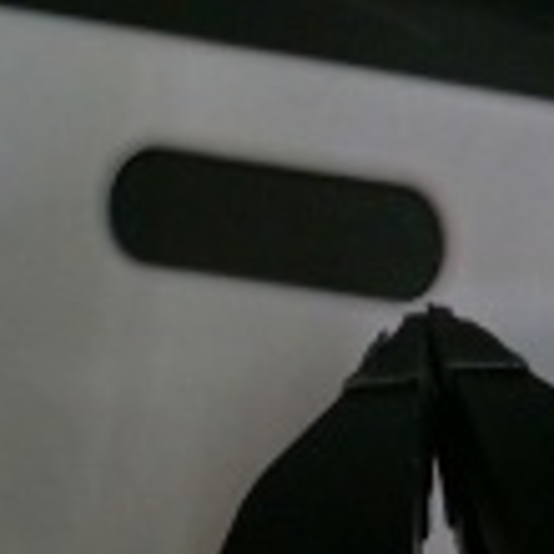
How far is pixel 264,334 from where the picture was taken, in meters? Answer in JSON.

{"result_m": 0.196}

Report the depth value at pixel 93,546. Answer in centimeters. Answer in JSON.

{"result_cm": 19.1}

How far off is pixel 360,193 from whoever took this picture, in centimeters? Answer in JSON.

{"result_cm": 19.9}

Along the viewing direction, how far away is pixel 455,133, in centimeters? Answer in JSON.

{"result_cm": 20.0}

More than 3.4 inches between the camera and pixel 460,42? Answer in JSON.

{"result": true}

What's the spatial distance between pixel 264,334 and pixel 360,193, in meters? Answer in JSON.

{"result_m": 0.036}

